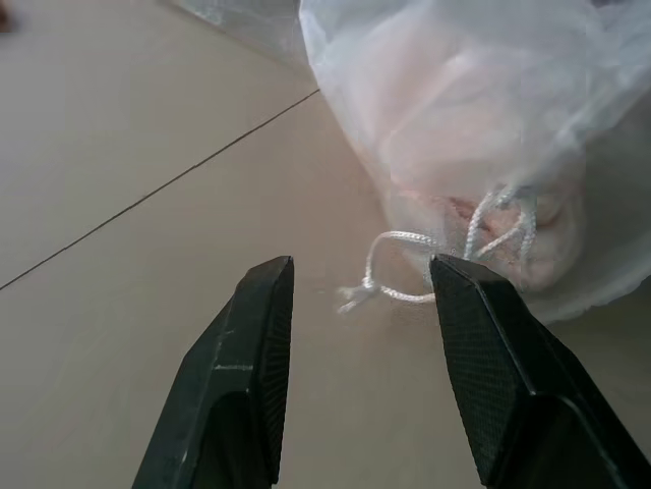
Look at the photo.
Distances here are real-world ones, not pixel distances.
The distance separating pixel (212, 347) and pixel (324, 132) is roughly 166 millimetres.
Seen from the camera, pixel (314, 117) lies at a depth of 216 millimetres.
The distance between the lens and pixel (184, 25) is 224 millimetres.
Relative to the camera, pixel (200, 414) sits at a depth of 57 millimetres.
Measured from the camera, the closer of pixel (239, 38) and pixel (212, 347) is pixel (212, 347).
